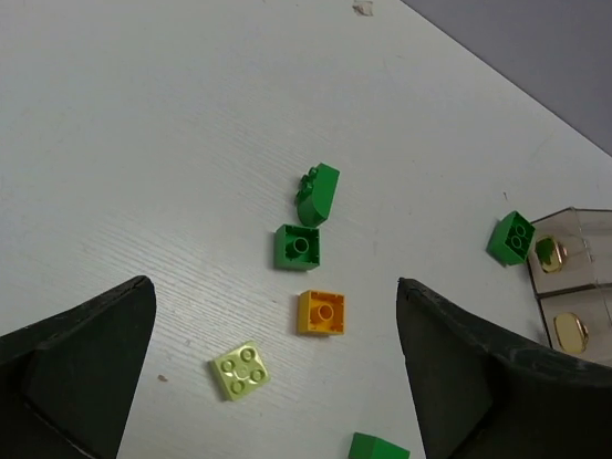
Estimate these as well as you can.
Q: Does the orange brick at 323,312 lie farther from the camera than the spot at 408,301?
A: Yes.
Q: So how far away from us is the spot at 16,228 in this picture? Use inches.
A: 11.3 inches.
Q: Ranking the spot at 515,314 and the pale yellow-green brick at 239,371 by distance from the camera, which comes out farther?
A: The spot at 515,314.
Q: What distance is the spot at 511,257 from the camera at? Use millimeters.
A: 450 millimeters.
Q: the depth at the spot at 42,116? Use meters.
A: 0.317 meters.
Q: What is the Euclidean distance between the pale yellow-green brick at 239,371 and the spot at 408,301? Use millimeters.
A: 202 millimeters.
